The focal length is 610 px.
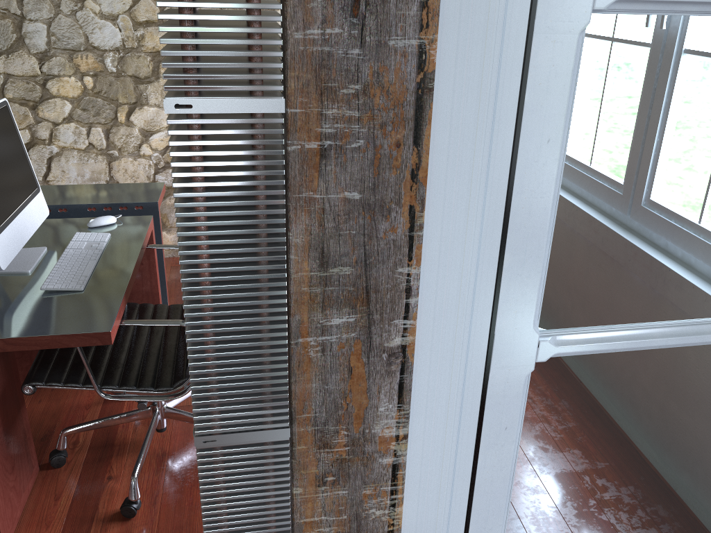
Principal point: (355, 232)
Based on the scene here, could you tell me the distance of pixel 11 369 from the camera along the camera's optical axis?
1919mm

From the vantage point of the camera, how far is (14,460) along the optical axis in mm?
1910

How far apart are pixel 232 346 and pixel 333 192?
21 cm

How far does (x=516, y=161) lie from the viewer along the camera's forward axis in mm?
685

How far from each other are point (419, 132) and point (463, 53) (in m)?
0.09

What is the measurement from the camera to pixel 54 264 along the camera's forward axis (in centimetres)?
197

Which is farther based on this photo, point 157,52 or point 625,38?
point 157,52

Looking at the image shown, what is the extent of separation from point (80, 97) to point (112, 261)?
5.71 feet

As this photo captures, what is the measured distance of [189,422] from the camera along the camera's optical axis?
7.20 feet

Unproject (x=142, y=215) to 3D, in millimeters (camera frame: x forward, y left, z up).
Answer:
(2563, 887, 69)

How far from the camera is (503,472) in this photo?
861 millimetres

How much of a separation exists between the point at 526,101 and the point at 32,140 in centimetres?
339

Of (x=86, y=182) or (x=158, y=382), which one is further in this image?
(x=86, y=182)

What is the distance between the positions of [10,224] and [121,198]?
0.73 m

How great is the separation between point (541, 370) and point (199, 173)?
0.52 meters

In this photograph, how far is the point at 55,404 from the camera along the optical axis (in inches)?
97.0

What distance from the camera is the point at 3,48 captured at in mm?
3196

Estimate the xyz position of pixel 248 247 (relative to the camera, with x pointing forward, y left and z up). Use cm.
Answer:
(65, 11, -2)

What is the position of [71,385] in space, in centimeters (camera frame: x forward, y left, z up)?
(183, 84, -46)

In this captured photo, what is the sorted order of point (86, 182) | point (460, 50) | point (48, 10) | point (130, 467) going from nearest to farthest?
point (460, 50)
point (130, 467)
point (48, 10)
point (86, 182)

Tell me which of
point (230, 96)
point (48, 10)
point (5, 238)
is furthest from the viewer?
point (48, 10)

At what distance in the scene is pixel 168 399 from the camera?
188 cm
